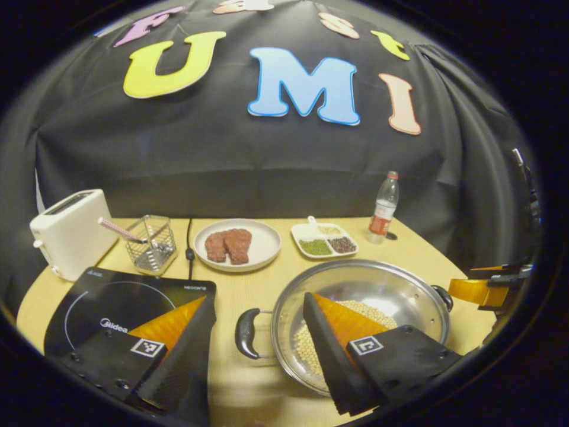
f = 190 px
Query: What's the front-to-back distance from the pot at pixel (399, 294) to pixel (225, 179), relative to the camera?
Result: 10.5 in.
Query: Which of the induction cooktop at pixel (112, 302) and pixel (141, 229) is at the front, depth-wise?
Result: The induction cooktop at pixel (112, 302).
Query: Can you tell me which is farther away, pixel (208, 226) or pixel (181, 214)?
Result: Pixel (181, 214).
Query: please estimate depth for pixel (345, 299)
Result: 11.8 in.
